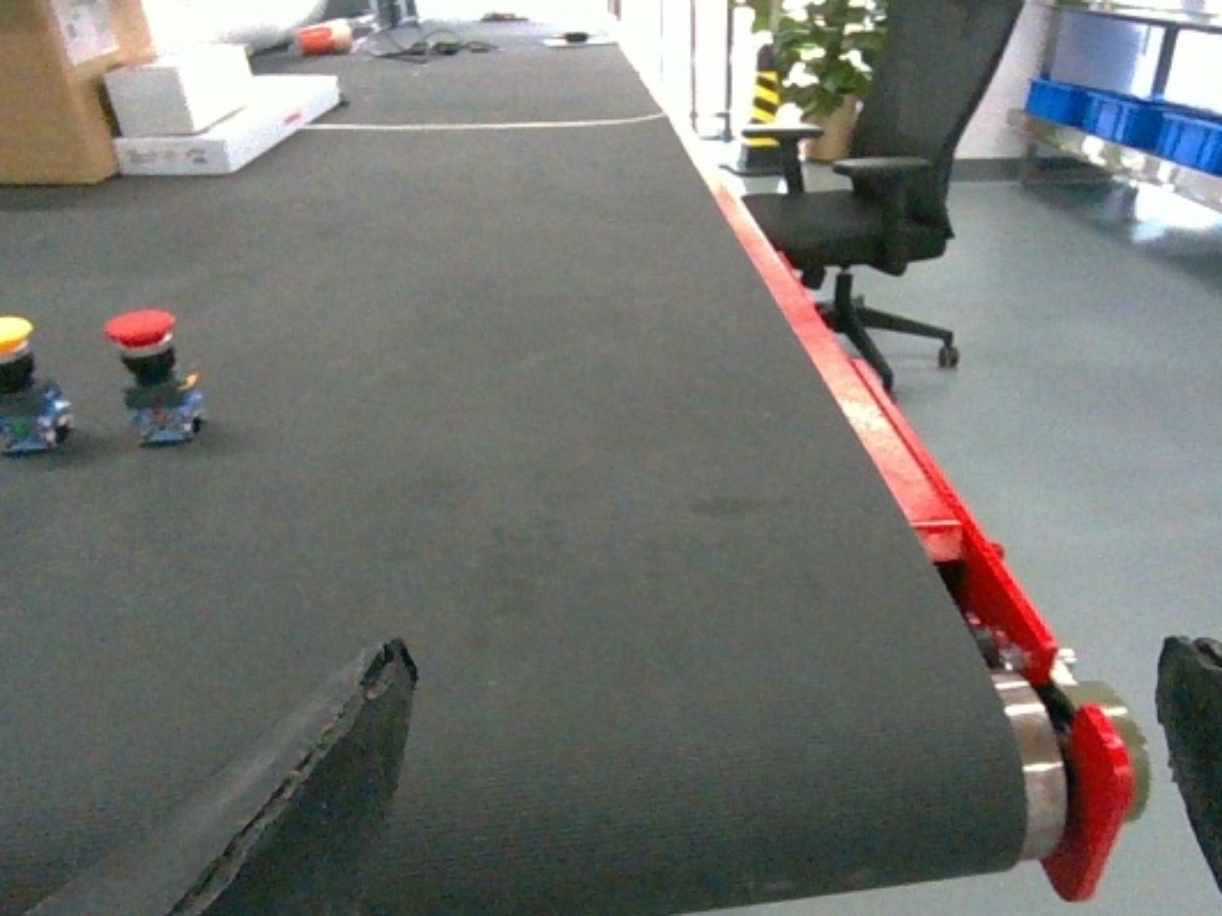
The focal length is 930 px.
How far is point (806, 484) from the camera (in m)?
0.56
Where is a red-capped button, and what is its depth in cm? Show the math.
Location: (141, 325)
Edge pixels: (104, 329), (173, 329)
Span in pixels = 173 - 104 = 69 px
True span ≈ 4.1 cm
Distance from the camera = focal length * true span / span in pixels = 930 * 4.1 / 69 = 55.3 cm
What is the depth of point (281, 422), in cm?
61.3
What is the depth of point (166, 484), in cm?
54.3
